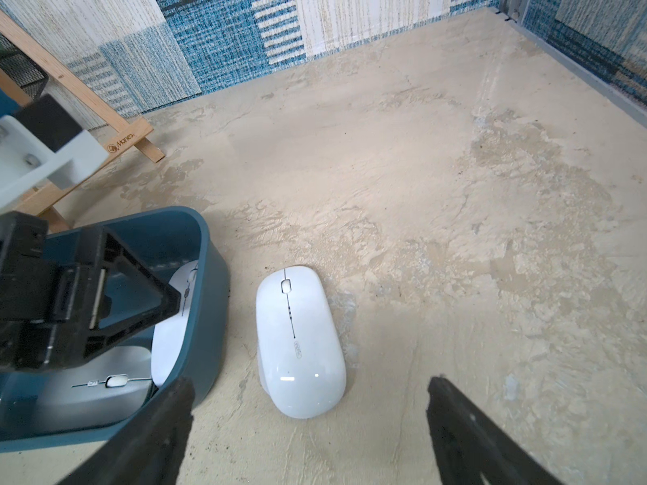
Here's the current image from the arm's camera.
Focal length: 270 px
What's the camera's distance to the box wall at (208, 302)? No need to be exact. Don't use digits. -> twenty centimetres
The glossy white oval mouse at (299, 340) is how far from the camera? No need to be exact. Don't use digits. -> nineteen centimetres
Estimate the distance that separates the glossy white oval mouse at (299, 340) and the surface at (384, 55). No need to be exact. Don't use digits. -> forty-three centimetres
how far away is the surface at (384, 55) from the camera in this shot
No need to be exact. Don't use digits. -> forty-three centimetres
